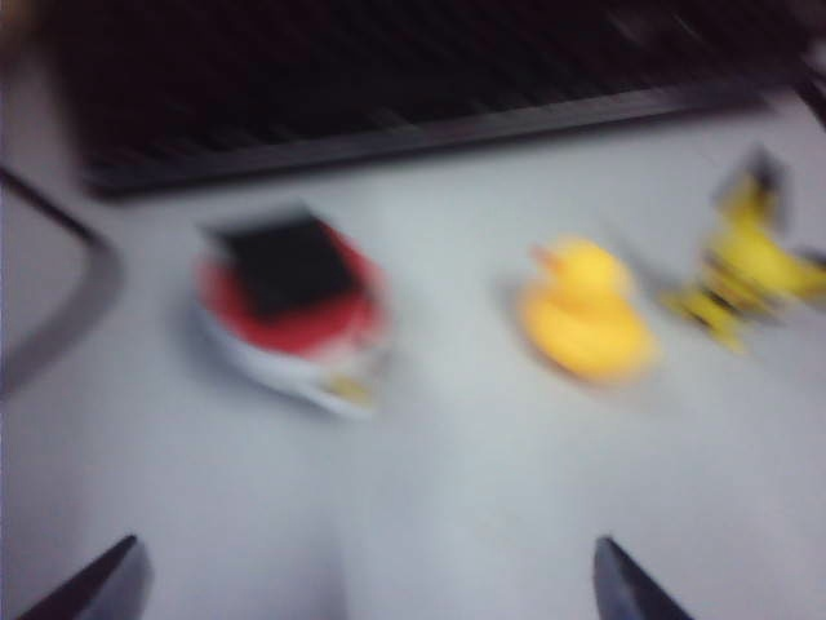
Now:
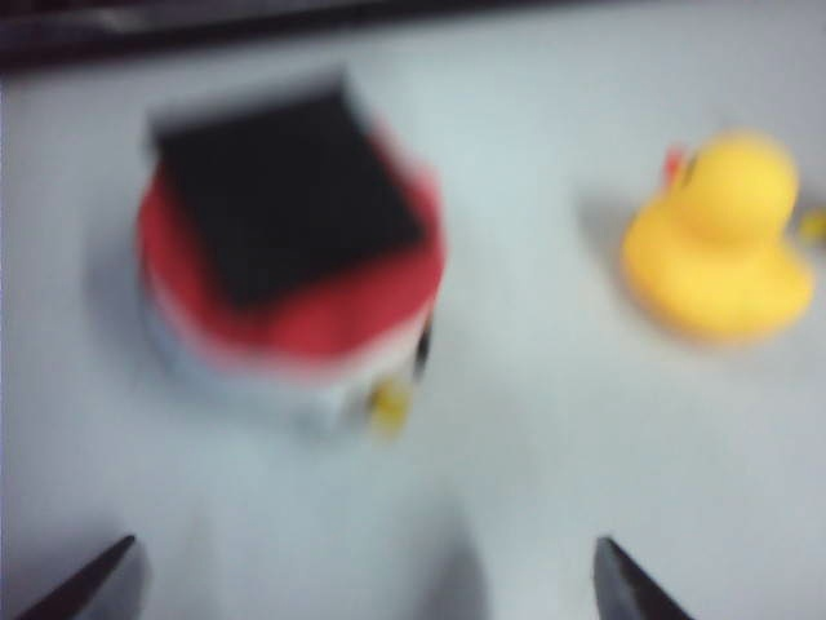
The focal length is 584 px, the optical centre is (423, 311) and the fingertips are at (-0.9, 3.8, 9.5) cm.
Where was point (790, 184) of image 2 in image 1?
[618, 268]
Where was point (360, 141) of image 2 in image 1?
[323, 239]
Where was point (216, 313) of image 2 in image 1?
[248, 321]
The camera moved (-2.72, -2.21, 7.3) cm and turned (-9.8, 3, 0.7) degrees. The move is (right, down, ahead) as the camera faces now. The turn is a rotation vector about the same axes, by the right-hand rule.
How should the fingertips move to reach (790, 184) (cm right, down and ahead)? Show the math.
Match in image 1: (618, 268)
Lens distortion: small
Corrected for the turn = (618, 268) rotated by (9.8, -3, -0.7) degrees = (588, 165)
Disparity in x = 588 - 790 = -202 px
Pixels from centre = 588 - 423 = 165 px
Depth = (focal length × move right - pixels from centre × move ahead) / disparity = (584 × (-2.72) - 165 × 7.3) / (-202) = (-1588.48 - 1204.5) / (-202) = -2792.98 / (-202) = 13.8 cm
Right of the camera = (x - centre x) × depth / focal length = (790 - 423) × 13.8 / 584 = 8.7 cm
Down from the camera = (y - centre y) × depth / focal length = (184 - 311) × 13.8 / 584 = -3.0 cm
Offset = (right, down, depth) - fingertips = (8.7, -3.0, 13.8) - (-0.9, 3.8, 9.5) = (9.6, -6.8, 4.3) cm
Between the fingers? no
